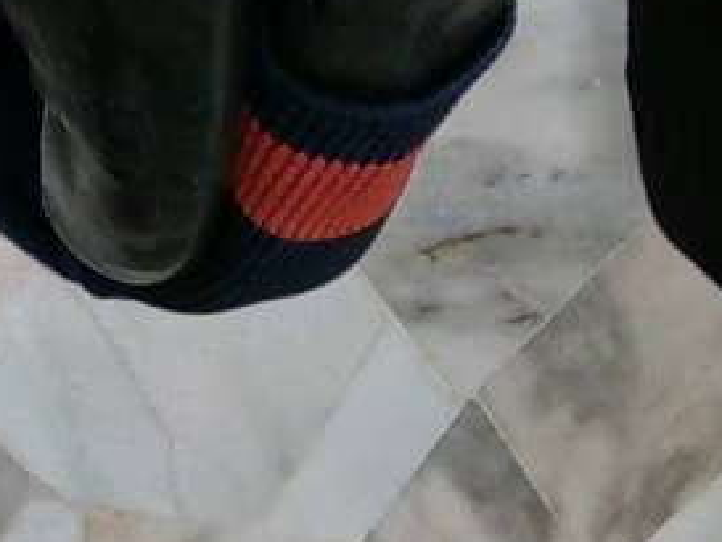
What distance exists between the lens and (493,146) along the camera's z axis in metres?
0.817

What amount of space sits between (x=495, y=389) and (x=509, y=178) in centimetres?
18.8

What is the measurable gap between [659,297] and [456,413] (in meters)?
0.198

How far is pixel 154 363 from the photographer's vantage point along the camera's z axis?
30.74 inches

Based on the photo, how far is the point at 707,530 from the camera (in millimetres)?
1082

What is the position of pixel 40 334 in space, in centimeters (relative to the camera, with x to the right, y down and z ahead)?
(-22.8, 4.4, 73.3)

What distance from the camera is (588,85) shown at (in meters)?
0.825

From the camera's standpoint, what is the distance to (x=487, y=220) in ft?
2.766

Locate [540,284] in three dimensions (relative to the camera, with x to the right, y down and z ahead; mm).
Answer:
(143, 11, 888)

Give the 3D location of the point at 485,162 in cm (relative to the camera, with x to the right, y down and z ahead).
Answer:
(9.1, -8.1, 82.1)

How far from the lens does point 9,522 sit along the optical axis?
0.787 meters

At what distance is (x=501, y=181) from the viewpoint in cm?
83.3

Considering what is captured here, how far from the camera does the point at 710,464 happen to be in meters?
1.043

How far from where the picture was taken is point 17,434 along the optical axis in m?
0.759
